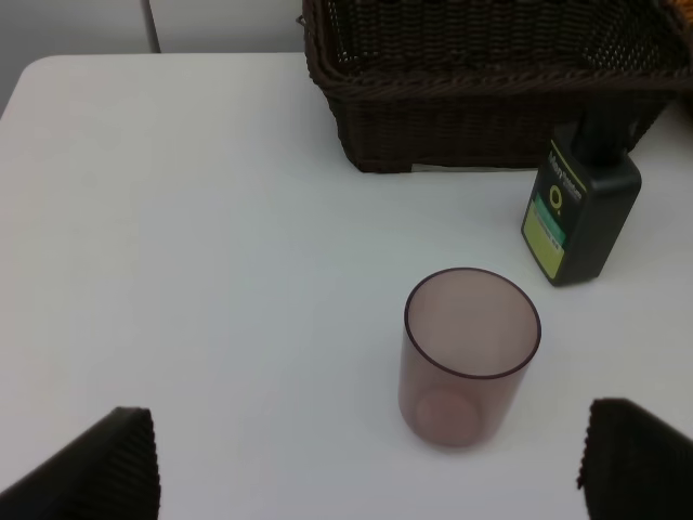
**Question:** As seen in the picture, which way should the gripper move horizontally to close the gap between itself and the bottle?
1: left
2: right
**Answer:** 2

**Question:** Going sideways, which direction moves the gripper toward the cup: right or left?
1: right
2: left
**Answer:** 1

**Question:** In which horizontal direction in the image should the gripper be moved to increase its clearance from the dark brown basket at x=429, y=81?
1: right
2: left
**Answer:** 2

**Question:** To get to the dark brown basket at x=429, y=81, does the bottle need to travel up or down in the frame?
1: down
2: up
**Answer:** 2

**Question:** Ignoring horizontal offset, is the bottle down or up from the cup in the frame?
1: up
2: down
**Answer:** 1

